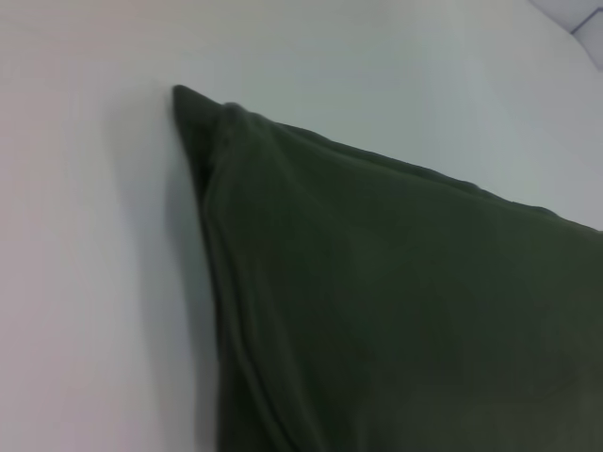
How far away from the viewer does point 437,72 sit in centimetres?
52.9

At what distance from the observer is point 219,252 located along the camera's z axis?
247 millimetres

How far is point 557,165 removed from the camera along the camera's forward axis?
0.581 meters

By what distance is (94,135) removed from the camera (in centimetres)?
24.5

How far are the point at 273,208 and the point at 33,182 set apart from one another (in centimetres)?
10.8

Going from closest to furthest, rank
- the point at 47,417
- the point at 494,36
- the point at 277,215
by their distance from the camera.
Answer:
the point at 47,417 < the point at 277,215 < the point at 494,36

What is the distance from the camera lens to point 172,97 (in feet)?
0.950

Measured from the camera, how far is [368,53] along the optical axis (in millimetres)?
464

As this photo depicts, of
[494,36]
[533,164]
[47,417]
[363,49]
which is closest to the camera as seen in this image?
[47,417]

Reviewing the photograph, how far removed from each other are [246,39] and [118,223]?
0.611 feet

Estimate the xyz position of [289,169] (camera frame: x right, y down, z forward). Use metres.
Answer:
(-0.003, -0.033, 0.305)

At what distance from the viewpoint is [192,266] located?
0.235m

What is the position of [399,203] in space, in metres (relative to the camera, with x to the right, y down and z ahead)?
(0.064, -0.016, 0.348)

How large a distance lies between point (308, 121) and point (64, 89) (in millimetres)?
149

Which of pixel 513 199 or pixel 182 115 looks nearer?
pixel 182 115

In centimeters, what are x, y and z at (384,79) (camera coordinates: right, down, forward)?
(7.1, -11.9, 45.4)

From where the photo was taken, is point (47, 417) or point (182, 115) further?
point (182, 115)

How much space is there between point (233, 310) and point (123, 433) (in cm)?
6.7

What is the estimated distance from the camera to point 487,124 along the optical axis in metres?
0.529

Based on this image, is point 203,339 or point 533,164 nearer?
point 203,339

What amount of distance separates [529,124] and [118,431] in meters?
0.545

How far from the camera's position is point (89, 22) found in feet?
0.936

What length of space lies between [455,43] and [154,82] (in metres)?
0.417
